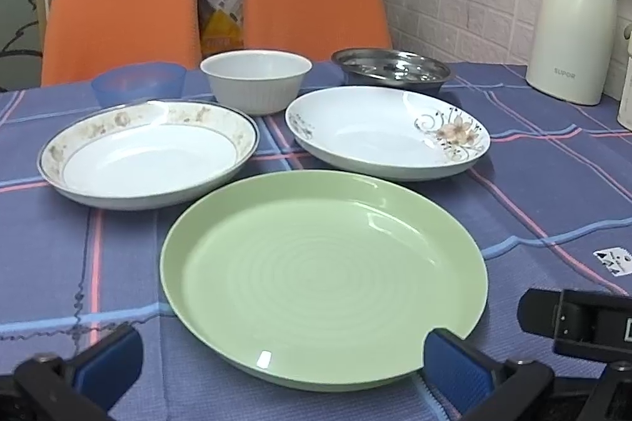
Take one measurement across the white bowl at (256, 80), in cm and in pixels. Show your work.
Actual size: about 9.1 cm
Opposite edges: (208, 83), (302, 83)
Size in pixels = 302 - 208 = 94 px
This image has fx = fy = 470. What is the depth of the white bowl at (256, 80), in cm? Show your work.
Depth = focal length * actual size / size in pixels = 470 * 9.1 / 94 = 45.5 cm
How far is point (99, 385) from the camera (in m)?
0.105
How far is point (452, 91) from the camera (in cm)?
55.7
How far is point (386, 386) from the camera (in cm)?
19.8
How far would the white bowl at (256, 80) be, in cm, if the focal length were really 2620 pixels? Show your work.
Depth = focal length * actual size / size in pixels = 2620 * 9.1 / 94 = 253.6 cm
